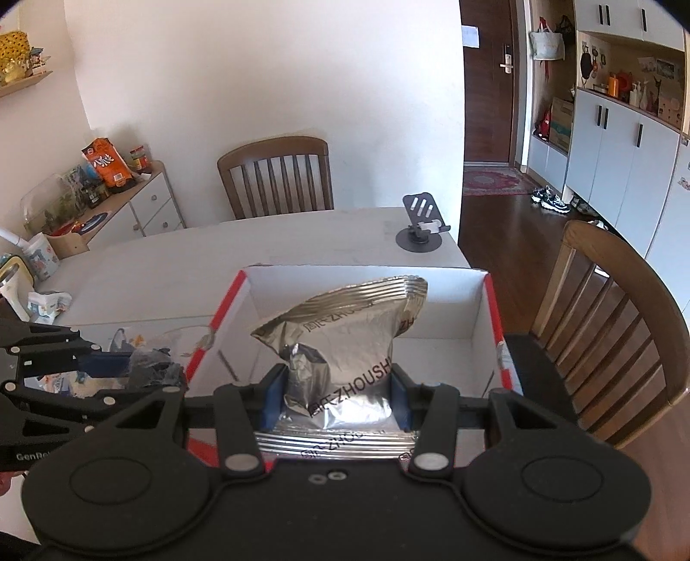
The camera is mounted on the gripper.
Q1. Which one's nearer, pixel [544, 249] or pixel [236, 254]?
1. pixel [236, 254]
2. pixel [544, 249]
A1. 1. pixel [236, 254]

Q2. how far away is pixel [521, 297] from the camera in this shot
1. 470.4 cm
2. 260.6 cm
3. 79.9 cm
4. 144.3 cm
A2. 4. 144.3 cm

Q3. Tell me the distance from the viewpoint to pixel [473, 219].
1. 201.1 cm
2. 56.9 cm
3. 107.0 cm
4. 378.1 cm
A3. 1. 201.1 cm

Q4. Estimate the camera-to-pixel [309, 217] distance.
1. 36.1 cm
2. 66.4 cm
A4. 2. 66.4 cm

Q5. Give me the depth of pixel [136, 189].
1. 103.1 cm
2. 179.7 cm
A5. 1. 103.1 cm

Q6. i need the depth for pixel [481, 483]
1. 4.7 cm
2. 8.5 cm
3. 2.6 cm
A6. 1. 4.7 cm

